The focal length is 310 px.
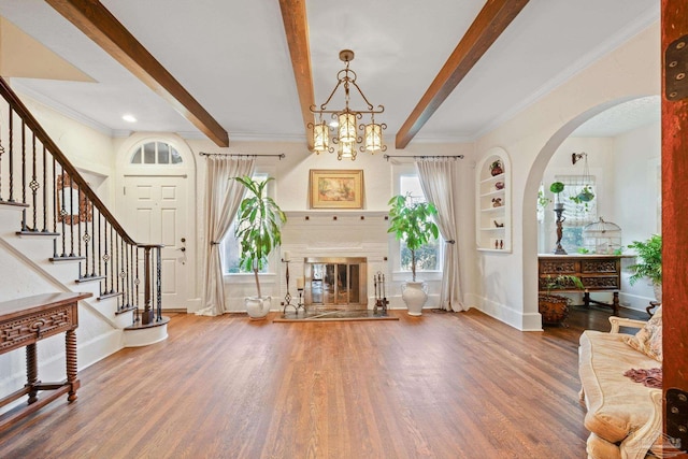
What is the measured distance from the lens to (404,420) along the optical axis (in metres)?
1.98

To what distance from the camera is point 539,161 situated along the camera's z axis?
363 cm

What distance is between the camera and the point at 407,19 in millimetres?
2332

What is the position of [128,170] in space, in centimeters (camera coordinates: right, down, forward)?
(-329, -90, 472)

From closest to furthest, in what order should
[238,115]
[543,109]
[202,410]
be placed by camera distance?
[202,410], [543,109], [238,115]

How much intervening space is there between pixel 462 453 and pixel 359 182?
152 inches

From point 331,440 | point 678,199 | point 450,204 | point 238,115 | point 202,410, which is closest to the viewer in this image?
point 678,199

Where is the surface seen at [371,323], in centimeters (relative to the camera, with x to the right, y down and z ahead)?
(37, 127, 421)

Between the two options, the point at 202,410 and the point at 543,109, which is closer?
the point at 202,410

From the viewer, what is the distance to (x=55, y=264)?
249 centimetres

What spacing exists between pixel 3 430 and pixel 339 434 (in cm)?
200

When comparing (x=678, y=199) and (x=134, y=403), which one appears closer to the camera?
(x=678, y=199)

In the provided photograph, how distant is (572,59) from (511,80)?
0.52m

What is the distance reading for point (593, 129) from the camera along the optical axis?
478 centimetres

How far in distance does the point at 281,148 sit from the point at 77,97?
2.49m

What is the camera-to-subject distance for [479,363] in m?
2.84

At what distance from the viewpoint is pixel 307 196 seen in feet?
16.2

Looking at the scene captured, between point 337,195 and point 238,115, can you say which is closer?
point 238,115

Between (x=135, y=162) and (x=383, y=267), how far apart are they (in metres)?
4.18

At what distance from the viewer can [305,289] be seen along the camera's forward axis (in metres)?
4.88

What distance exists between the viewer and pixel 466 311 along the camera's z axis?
15.6 feet

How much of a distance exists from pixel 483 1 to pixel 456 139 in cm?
305

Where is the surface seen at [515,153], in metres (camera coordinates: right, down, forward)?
(2.22, -0.99, 4.00)
